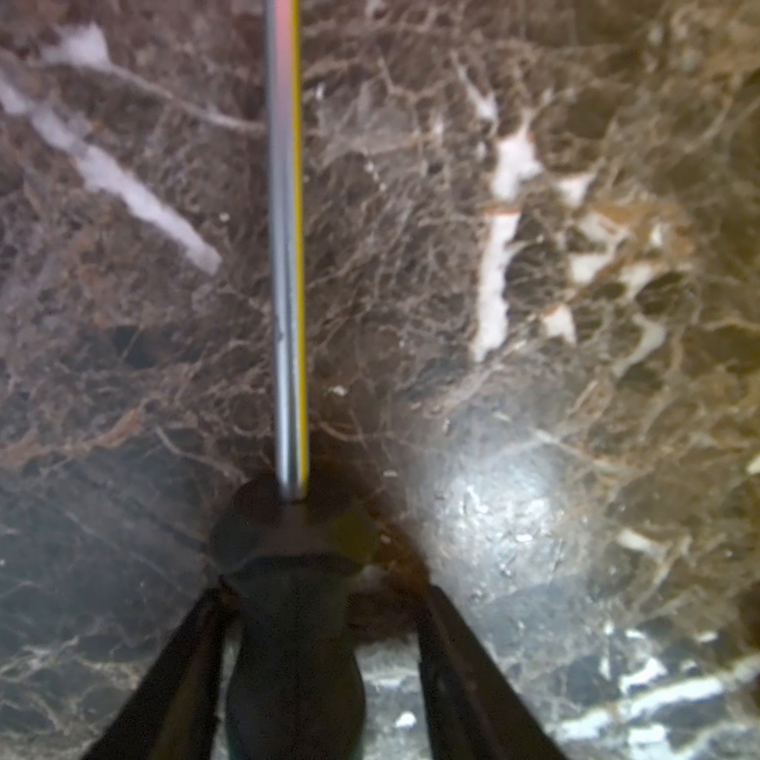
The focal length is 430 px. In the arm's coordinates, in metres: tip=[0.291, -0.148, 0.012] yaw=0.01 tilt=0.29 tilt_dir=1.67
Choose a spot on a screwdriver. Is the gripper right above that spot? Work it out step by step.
Screwdriver: at (287, 263)
Going straight down, the gripper lands at: (317, 616)
Offset right in the image ≈ -0.005 m
Offset up in the image ≈ 0.071 m
Image right, in the arm's axes = (cos(yaw), sin(yaw)) = (cos(0.01), sin(0.01)) = (1.000, 0.010)
Image up, in the arm's axes = (-sin(yaw), cos(yaw)) = (-0.010, 1.000)
Move = offset right × image right + offset up × image up = -0.005 × (1.000, 0.010) + 0.071 × (-0.010, 1.000) = (-0.006, 0.071) m
Goal = tip + move = (0.291, -0.148) + (-0.006, 0.071) = (0.285, -0.077) m
Length of the move = √((-0.006)² + 0.071²) = 0.071 m
Lined up (within 0.02 m)? 0.071 ≥ 0.02, so no
